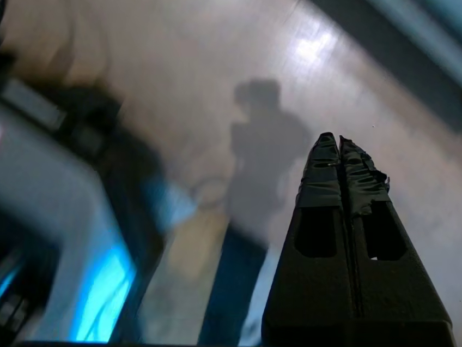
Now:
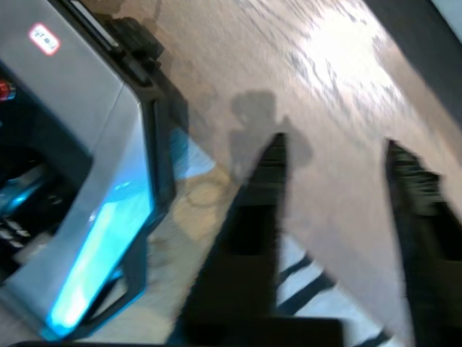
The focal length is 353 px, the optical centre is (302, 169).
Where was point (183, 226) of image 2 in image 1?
[181, 266]
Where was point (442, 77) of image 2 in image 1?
[413, 74]
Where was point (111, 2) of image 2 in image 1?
[60, 64]
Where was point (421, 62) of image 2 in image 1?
[388, 63]
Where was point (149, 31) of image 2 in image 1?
[104, 84]
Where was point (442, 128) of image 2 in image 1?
[423, 126]
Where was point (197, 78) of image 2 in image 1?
[163, 123]
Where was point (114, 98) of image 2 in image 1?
[68, 180]
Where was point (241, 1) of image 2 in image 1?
[191, 36]
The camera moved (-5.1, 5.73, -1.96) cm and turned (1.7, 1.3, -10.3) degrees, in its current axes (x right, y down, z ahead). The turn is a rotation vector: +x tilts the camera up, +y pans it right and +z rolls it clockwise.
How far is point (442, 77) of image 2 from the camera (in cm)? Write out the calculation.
In image 1: (413, 74)
Lens distortion: small
Without the rotation = (413, 74) rotated by (-1.7, -1.3, 10.3) degrees = (418, 106)
Shift in y = 106 − 77 = 29 px
Pixels from centre = 106 − 169 = -63 px
Depth = (focal length × move down − pixels from centre × move ahead) ÷ shift = (353 × 5.73 − (-63) × (-1.96)) ÷ 29 = (2022.69 − 123.48) ÷ 29 = 1899.21 ÷ 29 = 65.5 cm
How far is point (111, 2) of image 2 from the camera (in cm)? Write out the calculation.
In image 1: (60, 64)
Lens distortion: small
Without the rotation = (60, 64) rotated by (-1.7, -1.3, 10.3) degrees = (73, 31)
Shift in x = 73 − 111 = -38 px
Pixels from centre = 73 − 302 = -229 px
Depth = (focal length × move right − pixels from centre × move ahead) ÷ shift = (353 × (-5.1) − (-229) × (-1.96)) ÷ (-38) = (-1800.3 − 448.84) ÷ (-38) = -2249.14 ÷ (-38) = 59.2 cm
